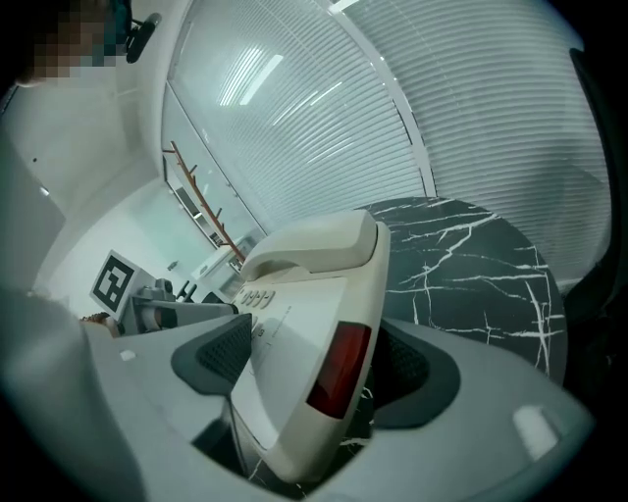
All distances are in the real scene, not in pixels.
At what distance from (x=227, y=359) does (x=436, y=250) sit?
37.0 cm

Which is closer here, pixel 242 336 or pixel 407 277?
pixel 242 336

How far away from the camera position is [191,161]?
3.584 ft

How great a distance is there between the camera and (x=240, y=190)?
99.2 centimetres

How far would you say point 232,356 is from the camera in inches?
2.39

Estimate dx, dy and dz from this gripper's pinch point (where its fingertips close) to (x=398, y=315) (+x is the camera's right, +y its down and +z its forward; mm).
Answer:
(149, 58, 107)

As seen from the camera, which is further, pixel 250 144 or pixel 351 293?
pixel 250 144

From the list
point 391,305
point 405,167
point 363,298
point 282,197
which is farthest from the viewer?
point 282,197

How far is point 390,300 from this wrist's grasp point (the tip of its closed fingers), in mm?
205

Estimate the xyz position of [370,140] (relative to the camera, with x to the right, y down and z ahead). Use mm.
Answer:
(202, -383, 438)

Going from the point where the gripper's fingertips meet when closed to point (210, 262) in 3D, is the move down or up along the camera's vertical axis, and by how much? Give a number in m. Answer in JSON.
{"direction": "down", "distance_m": 0.104}

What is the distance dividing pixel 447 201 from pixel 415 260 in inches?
10.39

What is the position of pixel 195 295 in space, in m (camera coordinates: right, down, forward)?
(-1.800, 0.723, 1.859)

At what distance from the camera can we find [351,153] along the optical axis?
0.504 metres

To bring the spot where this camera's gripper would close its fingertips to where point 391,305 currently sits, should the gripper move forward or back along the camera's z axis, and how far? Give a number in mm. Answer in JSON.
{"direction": "forward", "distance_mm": 130}

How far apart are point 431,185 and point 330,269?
0.536 m

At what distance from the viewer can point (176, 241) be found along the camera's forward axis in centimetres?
258.9

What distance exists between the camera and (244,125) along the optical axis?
2.015ft

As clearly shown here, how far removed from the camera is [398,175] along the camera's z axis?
463 mm

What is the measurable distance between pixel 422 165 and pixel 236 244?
5.299ft

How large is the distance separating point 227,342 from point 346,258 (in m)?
0.075

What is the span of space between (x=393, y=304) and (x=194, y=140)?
5.417ft

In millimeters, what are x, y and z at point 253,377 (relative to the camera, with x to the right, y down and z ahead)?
(-34, 75, 65)

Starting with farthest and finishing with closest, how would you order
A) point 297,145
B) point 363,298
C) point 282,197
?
1. point 282,197
2. point 297,145
3. point 363,298

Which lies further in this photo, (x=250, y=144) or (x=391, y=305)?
(x=250, y=144)

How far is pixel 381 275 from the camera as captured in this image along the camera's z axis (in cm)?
7.1

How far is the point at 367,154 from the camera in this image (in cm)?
47.7
